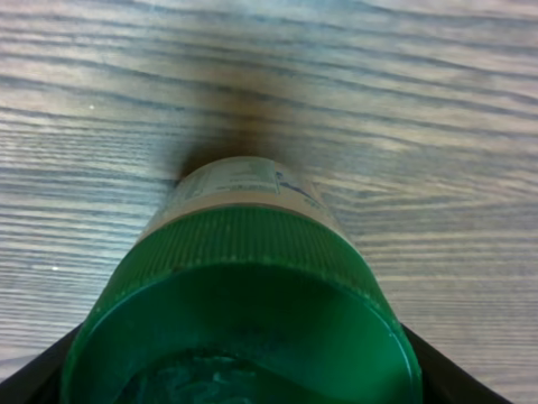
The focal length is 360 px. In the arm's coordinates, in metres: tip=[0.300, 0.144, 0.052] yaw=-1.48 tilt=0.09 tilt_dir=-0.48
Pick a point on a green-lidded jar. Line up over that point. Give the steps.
Green-lidded jar: at (242, 318)
Where the gripper would land: (246, 234)
Offset right in the image ≈ -0.003 m
Offset up in the image ≈ 0.023 m, after correcting for the viewing angle (in raw pixels, the point is below the landing spot)
Image right, in the arm's axes = (cos(yaw), sin(yaw)) = (cos(-1.48), sin(-1.48)) = (0.091, -0.996)
Image up, in the arm's axes = (-sin(yaw), cos(yaw)) = (0.996, 0.091)
Move = offset right · image right + offset up · image up = -0.003 · (0.091, -0.996) + 0.023 · (0.996, 0.091) = (0.023, 0.005) m
Goal = tip + move = (0.300, 0.144) + (0.023, 0.005) = (0.323, 0.149) m
Distance to move = √(0.023² + 0.005²) = 0.024 m
Lined up to begin with (within 0.02 m)? 0.024 ≥ 0.02, so no
